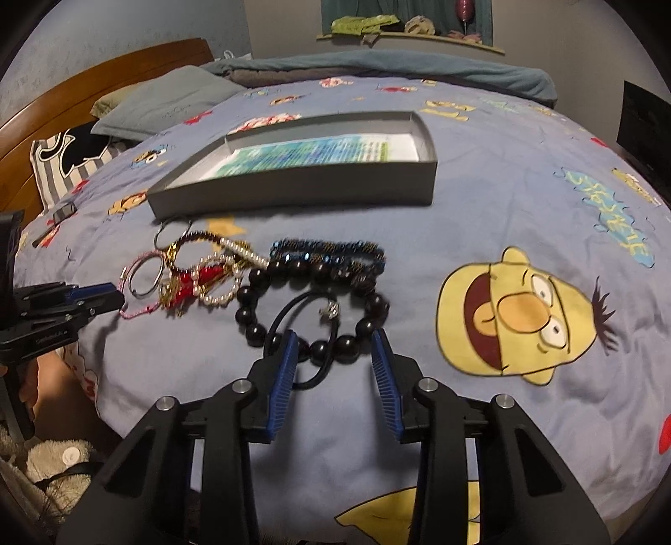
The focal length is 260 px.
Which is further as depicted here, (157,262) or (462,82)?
(462,82)

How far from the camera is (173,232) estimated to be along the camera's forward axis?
0.733 feet

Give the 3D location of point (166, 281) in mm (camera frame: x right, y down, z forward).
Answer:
(-143, 6, 190)

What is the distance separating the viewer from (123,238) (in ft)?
0.76

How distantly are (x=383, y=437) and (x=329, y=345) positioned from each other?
0.06 meters

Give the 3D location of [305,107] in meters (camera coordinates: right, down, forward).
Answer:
(-0.064, -0.407, 0.529)

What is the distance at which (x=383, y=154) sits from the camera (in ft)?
0.85

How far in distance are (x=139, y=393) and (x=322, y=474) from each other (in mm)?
142

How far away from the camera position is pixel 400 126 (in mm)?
294

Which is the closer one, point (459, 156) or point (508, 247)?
point (508, 247)

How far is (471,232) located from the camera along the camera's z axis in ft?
0.51

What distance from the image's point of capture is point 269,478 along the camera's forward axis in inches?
4.05

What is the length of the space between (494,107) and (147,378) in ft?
2.78

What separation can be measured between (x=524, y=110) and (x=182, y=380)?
0.96 m

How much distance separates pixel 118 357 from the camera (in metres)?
0.15

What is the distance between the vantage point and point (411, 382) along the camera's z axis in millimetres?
82

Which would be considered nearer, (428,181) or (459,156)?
(428,181)
